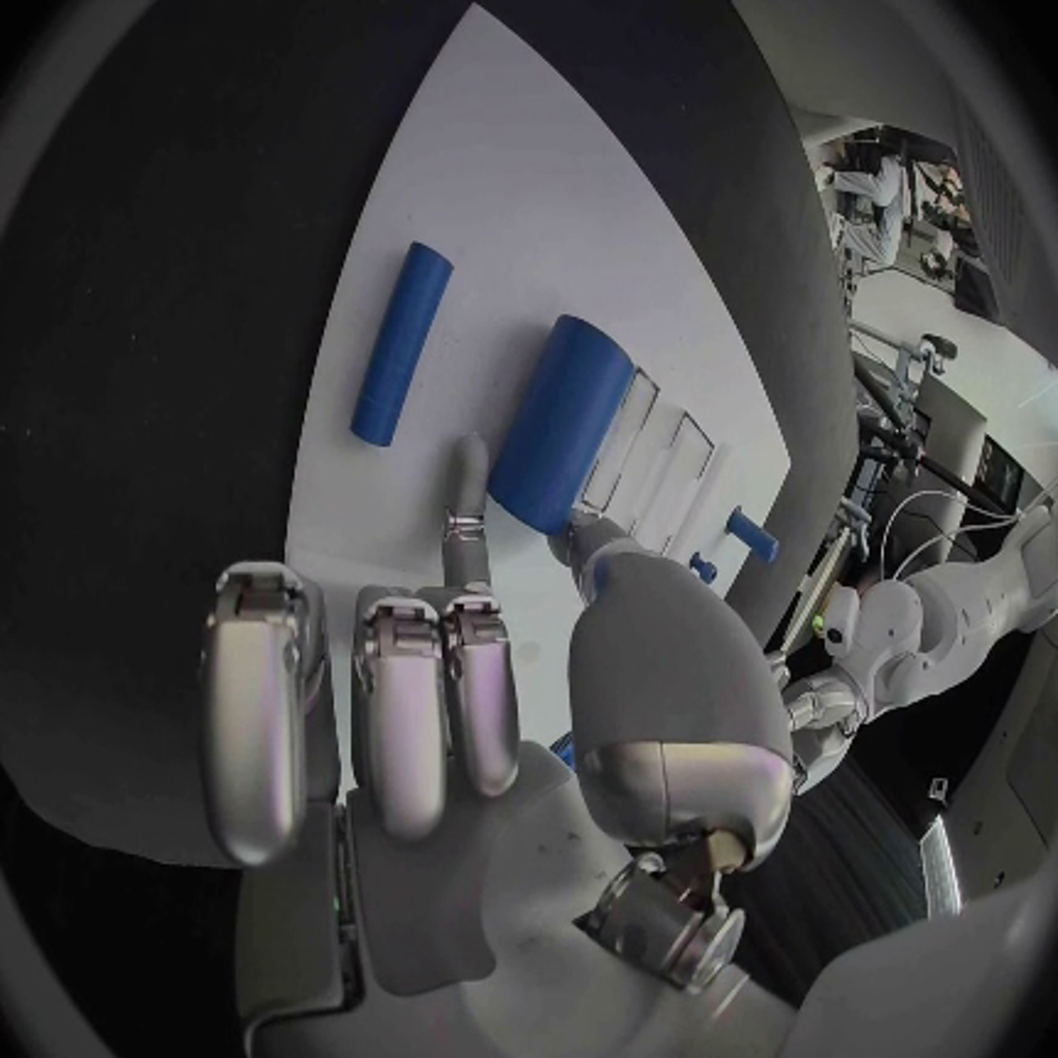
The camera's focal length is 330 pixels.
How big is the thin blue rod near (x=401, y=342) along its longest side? 2.0in.
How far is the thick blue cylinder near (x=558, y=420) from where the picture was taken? 4.3in.
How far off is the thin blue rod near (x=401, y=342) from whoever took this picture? 3.4in.
